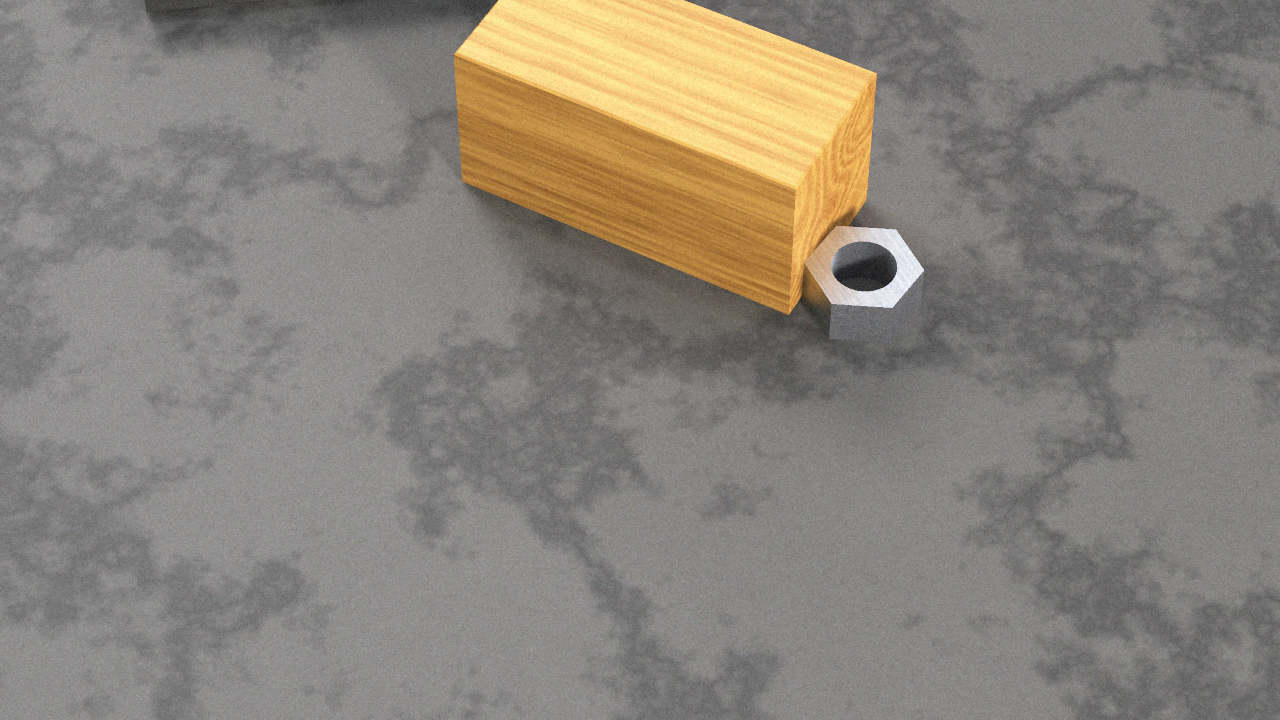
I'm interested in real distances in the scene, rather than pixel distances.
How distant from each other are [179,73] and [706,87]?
0.155 m

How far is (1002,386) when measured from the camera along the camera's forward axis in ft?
2.477

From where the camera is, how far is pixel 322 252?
783 mm

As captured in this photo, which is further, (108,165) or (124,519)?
(108,165)

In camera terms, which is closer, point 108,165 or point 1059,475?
point 1059,475

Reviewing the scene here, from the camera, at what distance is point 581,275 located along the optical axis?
778 mm

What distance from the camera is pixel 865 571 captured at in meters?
0.720

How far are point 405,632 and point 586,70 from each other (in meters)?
0.147

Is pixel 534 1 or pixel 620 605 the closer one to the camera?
pixel 620 605

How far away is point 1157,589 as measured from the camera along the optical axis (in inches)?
28.21

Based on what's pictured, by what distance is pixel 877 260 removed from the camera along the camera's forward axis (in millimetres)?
771

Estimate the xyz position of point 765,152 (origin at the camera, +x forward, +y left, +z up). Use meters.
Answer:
(0.740, -0.030, 0.050)

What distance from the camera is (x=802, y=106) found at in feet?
2.459

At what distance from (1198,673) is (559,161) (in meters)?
0.202

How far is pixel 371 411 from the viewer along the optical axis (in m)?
0.750

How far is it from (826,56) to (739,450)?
10.0cm

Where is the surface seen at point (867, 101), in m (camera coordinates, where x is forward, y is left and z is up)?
(0.759, -0.056, 0.063)

